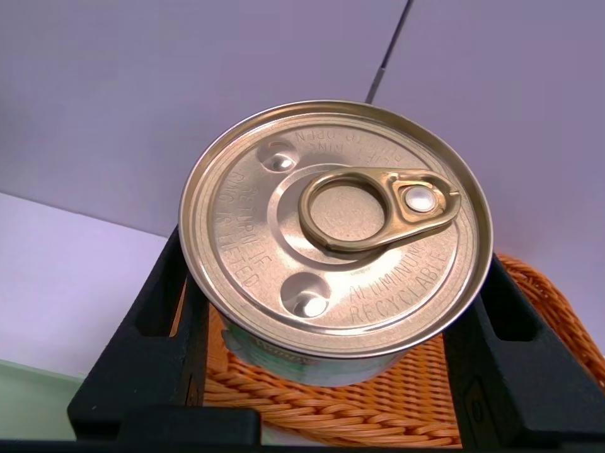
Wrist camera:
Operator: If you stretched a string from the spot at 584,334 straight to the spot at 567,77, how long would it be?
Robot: 20 centimeters.
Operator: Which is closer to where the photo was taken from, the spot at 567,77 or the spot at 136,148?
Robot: The spot at 567,77.
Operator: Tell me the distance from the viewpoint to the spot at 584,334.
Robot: 33 centimeters.
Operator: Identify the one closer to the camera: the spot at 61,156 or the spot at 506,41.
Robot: The spot at 506,41.
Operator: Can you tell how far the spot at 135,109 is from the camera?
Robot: 32 centimeters.
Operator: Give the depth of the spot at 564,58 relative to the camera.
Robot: 28 centimeters.
